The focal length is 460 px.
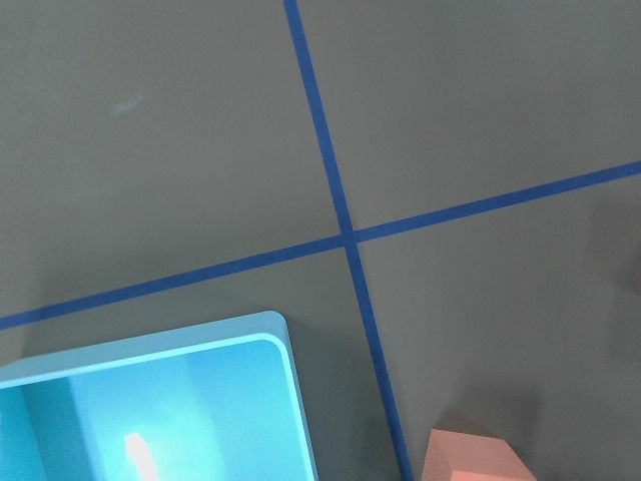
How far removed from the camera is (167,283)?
377 millimetres

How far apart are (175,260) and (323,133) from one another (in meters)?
0.156

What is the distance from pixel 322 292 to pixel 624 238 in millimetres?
248

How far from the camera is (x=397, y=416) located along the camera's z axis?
38.6cm

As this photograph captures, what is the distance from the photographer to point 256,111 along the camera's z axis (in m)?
0.367

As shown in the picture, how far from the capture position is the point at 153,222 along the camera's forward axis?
0.373 metres

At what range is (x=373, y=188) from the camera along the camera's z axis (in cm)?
37.2

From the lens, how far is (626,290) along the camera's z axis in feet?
1.240

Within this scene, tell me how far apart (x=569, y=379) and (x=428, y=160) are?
0.706ft

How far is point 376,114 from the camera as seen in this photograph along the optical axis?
0.367m

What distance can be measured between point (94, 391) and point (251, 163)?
0.742 ft

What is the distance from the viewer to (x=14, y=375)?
0.304 m

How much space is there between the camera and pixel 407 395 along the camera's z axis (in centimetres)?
38.5

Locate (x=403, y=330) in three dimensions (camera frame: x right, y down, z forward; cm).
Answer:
(6.8, 7.2, 38.1)

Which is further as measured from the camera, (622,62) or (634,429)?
(634,429)

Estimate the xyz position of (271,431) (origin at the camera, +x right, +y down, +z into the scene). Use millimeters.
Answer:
(-40, 156, 383)

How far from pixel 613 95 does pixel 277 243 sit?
290 mm

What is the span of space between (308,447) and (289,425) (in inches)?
2.48

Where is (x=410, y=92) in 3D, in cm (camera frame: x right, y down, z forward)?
(7.0, -11.8, 36.6)
